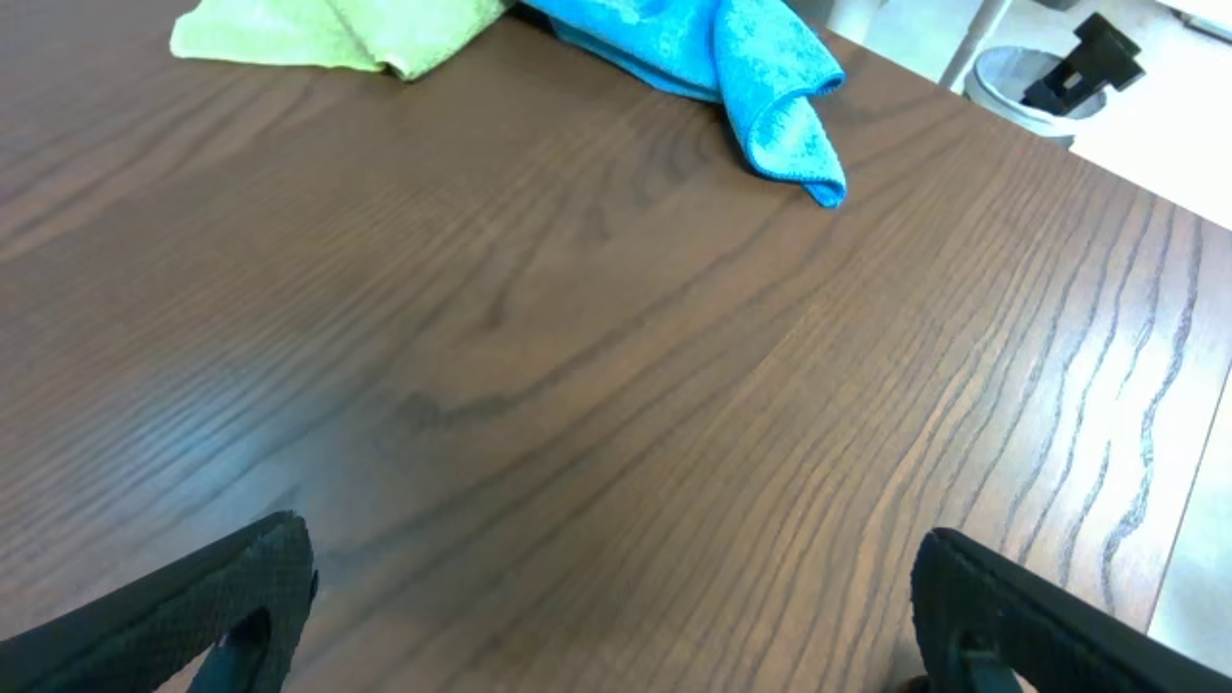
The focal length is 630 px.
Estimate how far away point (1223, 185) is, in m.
1.461
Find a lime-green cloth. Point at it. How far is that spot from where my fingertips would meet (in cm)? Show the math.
Where the fingertips would meet: at (609, 573), depth ~ 9.5 cm
Lime-green cloth: at (360, 35), depth ~ 36.1 cm
Forward = object depth - fingertip depth = 36.1 - 9.5 = 26.6 cm
Right of the fingertips ~ -14.5 cm
Down from the fingertips ~ -21.4 cm
Distance = sqrt(forward**2 + right**2 + down**2) = sqrt(26.6**2 + (-14.5)**2 + (-21.4)**2) = 37.1 cm
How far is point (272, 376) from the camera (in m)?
0.254
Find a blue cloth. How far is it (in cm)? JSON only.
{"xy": [734, 54], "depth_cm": 34.4}
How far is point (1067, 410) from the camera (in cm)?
28.0
